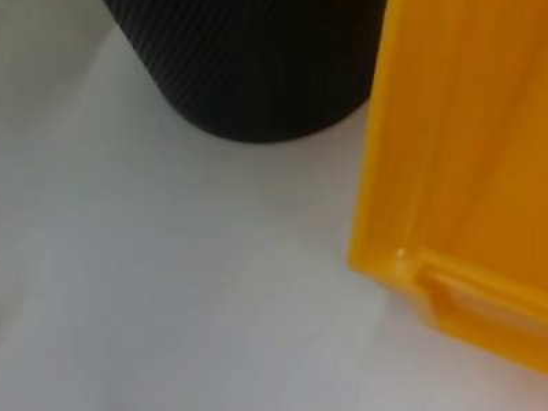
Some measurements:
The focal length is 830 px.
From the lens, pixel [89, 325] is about 9.3 inches away.
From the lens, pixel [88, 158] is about 10.0 inches away.
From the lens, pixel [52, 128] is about 10.3 inches away.
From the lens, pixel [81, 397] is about 9.0 inches away.
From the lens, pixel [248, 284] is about 9.1 inches away.
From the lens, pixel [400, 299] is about 8.8 inches away.
